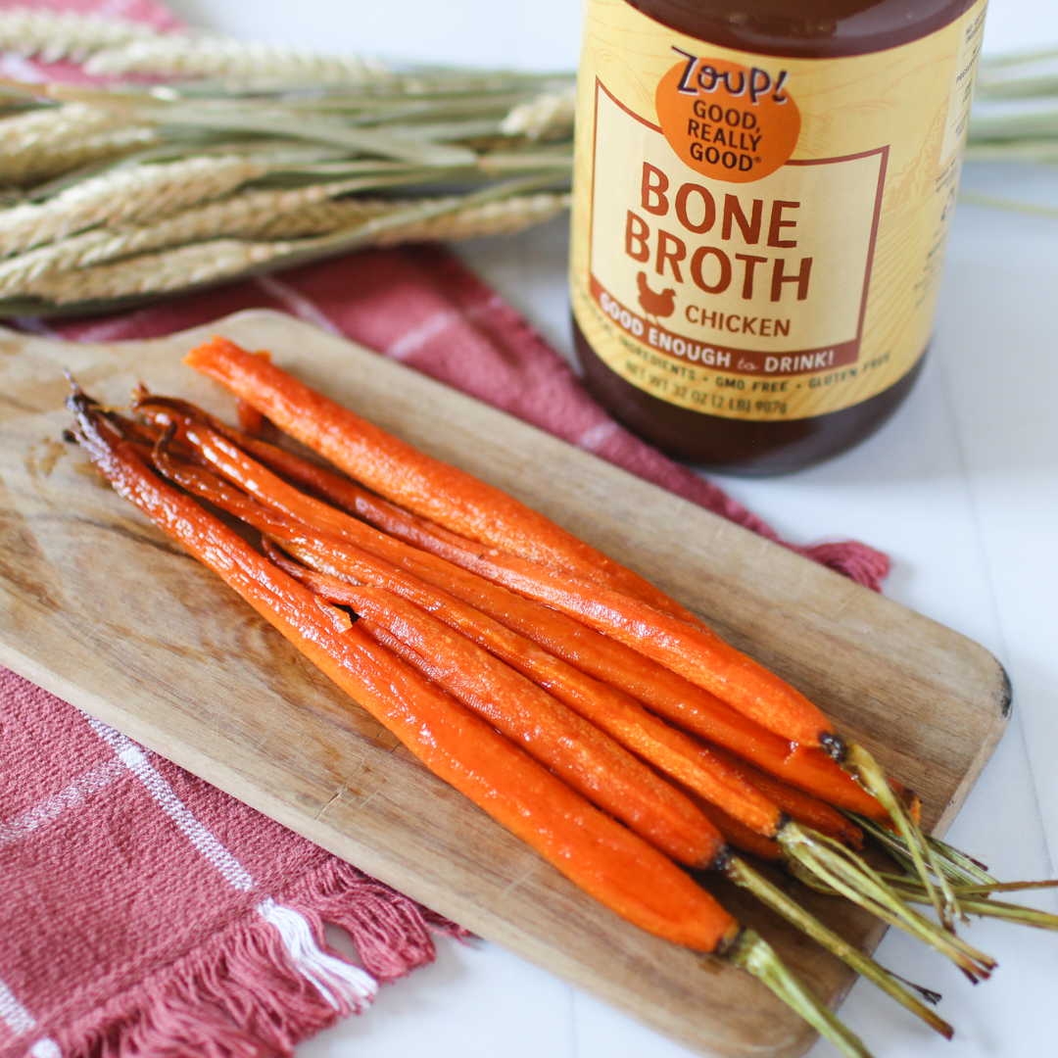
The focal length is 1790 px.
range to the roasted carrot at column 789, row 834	37 centimetres
